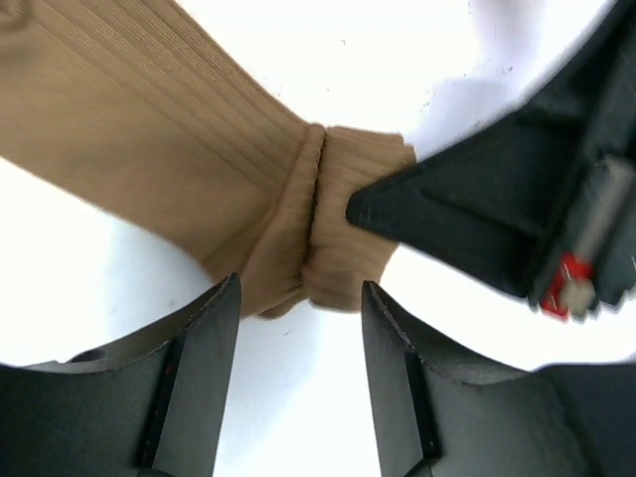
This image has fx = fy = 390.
> Question for the scene: gripper goes 0.08 m ahead in its facing direction — is the brown sock at (126, 108) still beyond it? (yes/no)
No.
> gripper to the brown sock at (126, 108): go left or go right?
Left.
